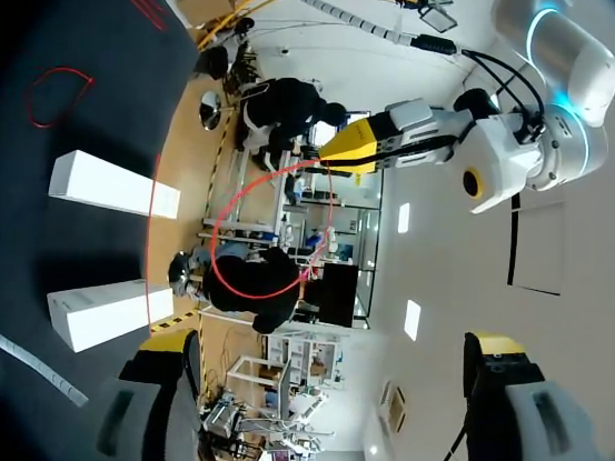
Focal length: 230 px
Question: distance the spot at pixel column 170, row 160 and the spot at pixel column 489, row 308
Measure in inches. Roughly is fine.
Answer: It comes to 112 in.

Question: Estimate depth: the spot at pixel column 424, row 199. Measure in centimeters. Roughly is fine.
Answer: I'd estimate 351 cm.

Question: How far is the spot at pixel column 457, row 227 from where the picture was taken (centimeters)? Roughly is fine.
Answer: It's 232 cm away.

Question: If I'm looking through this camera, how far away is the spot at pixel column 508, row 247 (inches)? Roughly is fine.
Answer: Roughly 54 in.

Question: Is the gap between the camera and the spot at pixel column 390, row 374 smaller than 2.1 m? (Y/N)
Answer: N

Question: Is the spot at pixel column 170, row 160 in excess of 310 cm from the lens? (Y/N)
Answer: N

